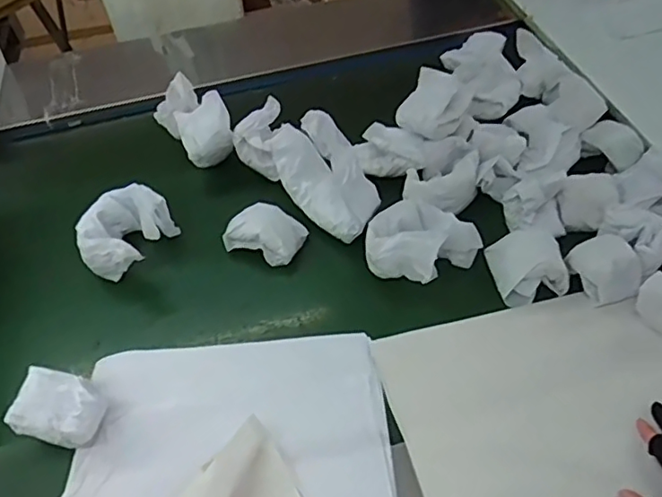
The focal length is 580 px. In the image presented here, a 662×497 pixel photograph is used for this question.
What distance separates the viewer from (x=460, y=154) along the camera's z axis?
0.882m

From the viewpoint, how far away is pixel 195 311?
804 mm

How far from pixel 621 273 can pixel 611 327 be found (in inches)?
2.84

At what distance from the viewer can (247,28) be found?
83.98 inches

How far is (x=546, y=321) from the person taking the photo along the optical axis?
71.7 centimetres

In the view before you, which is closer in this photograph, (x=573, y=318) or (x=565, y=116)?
(x=573, y=318)

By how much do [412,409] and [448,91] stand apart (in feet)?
1.502

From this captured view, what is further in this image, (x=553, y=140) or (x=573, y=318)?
(x=553, y=140)

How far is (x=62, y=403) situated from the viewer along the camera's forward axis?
65.8cm

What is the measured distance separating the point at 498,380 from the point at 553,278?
184 mm

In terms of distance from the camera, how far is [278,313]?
78.7 cm

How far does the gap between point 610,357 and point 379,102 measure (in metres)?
0.623

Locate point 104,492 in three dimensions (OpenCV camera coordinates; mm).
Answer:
(-237, 254, 605)

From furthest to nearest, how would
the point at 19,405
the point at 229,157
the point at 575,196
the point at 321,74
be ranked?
1. the point at 321,74
2. the point at 229,157
3. the point at 575,196
4. the point at 19,405

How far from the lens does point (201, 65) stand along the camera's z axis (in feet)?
7.441

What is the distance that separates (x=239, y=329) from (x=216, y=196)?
0.939ft

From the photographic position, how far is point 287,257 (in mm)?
820

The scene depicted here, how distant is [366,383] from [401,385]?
0.043 meters

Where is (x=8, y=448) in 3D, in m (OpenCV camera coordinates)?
(-0.375, 0.232, 0.673)

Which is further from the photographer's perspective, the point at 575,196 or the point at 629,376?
the point at 575,196

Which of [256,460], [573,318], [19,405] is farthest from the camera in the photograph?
[573,318]

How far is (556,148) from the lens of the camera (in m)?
0.848

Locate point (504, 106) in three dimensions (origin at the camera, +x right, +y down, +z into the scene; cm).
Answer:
(29.3, -24.0, 97.8)
